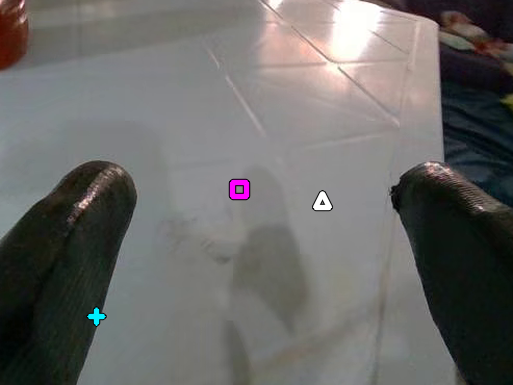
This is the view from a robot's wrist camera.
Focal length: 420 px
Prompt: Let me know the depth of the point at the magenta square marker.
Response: 215 mm

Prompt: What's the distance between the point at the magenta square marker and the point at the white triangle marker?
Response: 44 mm

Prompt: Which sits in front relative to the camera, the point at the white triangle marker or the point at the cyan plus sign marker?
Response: the point at the cyan plus sign marker

